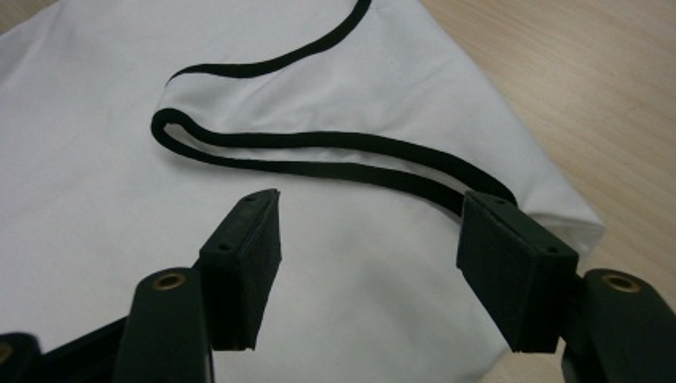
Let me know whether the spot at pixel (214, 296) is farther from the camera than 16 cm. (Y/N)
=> N
